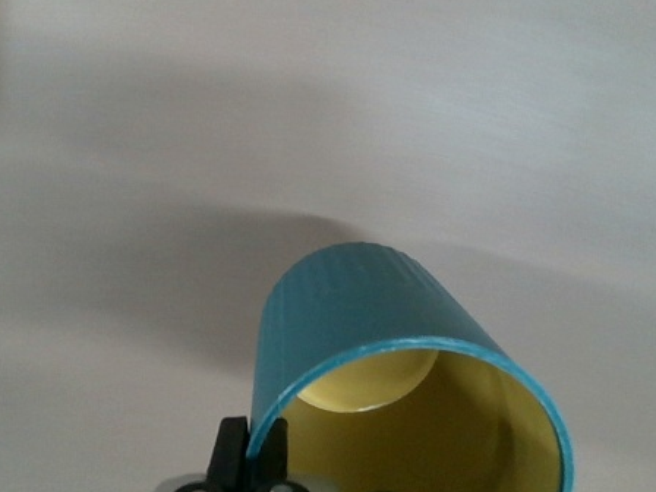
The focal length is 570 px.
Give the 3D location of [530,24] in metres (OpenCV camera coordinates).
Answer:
(0.090, -0.099, 0.256)

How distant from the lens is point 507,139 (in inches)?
10.59

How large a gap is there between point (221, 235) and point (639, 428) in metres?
0.24

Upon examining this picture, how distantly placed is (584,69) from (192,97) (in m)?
0.18

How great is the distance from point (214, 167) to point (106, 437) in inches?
6.51

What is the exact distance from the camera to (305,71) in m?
0.26

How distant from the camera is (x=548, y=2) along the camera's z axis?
254mm

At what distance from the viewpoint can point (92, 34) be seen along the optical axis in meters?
0.26

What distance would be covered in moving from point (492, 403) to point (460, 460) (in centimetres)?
2.3

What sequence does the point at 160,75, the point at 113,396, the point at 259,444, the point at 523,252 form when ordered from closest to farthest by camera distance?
the point at 259,444, the point at 160,75, the point at 523,252, the point at 113,396

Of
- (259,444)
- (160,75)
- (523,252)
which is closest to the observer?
(259,444)

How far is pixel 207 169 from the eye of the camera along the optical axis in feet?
0.89

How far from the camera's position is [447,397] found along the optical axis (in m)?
0.22

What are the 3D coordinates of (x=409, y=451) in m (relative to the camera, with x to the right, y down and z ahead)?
(0.030, 0.076, 0.213)

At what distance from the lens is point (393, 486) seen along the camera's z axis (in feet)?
0.66

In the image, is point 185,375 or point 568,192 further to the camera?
point 185,375

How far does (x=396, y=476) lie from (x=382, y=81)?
16.9 centimetres

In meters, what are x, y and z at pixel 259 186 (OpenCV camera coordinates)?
(-0.033, -0.029, 0.275)

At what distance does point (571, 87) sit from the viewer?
0.26 metres

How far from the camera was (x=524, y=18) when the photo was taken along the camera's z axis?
256 mm

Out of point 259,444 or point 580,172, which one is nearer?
point 259,444

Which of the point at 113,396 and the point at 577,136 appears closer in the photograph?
the point at 577,136

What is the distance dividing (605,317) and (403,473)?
5.79 inches
